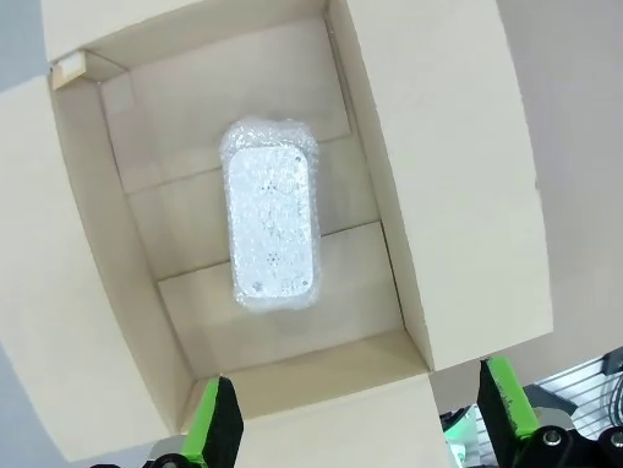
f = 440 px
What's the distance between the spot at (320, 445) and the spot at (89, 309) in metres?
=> approx. 0.239m
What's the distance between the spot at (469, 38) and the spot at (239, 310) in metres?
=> approx. 0.342m
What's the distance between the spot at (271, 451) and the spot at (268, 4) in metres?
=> approx. 0.398m
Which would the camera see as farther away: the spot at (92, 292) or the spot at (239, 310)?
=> the spot at (239, 310)
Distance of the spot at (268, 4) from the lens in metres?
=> approx. 0.343m
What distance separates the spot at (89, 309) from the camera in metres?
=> approx. 0.346m
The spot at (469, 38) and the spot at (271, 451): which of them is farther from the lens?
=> the spot at (271, 451)
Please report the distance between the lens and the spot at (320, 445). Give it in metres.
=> approx. 0.375m
